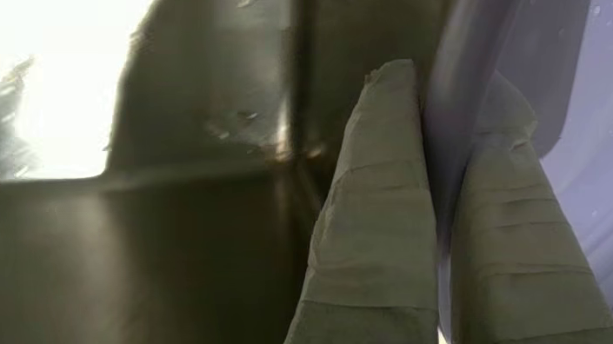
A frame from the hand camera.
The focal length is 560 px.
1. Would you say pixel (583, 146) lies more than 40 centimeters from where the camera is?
no
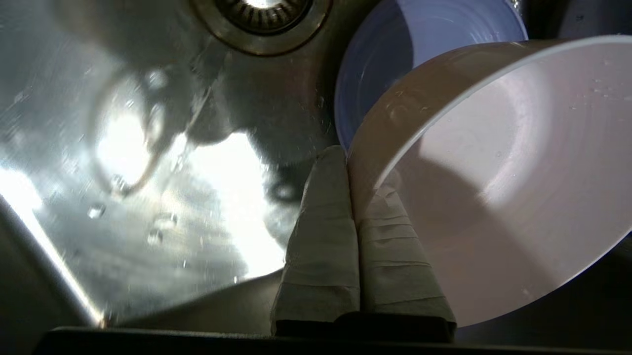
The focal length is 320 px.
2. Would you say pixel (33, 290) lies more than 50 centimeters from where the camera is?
no
